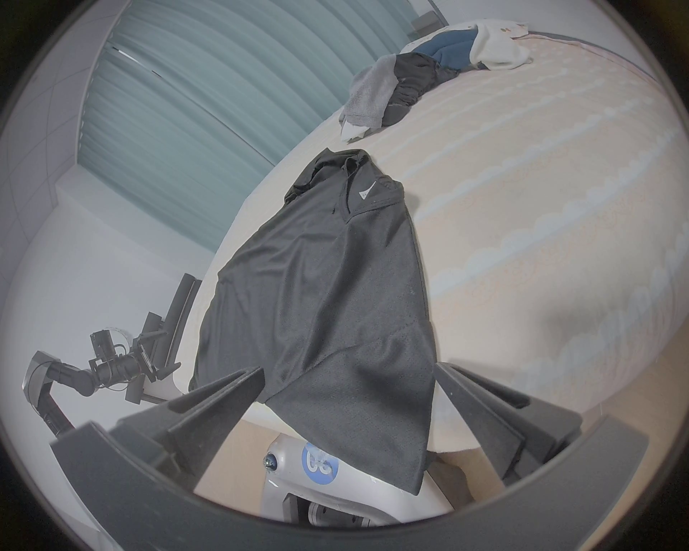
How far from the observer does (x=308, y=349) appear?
0.16 meters

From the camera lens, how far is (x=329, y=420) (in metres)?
0.12

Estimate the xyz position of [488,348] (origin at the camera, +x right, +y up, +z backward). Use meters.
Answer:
(0.082, -0.041, -0.084)

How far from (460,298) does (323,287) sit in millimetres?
126

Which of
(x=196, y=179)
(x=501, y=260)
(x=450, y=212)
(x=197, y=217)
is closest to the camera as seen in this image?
(x=501, y=260)

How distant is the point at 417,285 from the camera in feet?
0.42

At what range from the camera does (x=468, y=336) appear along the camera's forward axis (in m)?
0.10

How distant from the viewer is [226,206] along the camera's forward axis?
178.9 cm

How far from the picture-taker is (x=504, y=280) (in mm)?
93

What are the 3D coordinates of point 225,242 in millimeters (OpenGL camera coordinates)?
(-685, 190, -955)

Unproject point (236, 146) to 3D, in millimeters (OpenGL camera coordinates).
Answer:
(-948, 1138, -1286)

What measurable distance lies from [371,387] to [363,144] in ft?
1.33

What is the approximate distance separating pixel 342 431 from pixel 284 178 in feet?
2.57

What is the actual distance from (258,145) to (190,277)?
6.010 ft

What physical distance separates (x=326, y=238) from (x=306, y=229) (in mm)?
63

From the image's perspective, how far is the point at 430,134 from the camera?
0.692ft

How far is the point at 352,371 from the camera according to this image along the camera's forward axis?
0.12m

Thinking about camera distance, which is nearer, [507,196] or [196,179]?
[507,196]

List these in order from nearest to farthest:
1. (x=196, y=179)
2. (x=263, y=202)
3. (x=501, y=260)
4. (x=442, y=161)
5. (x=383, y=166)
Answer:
(x=501, y=260)
(x=442, y=161)
(x=383, y=166)
(x=263, y=202)
(x=196, y=179)

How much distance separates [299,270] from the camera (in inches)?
9.50

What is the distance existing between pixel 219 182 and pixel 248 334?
6.506 ft

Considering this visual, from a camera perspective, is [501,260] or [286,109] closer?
[501,260]
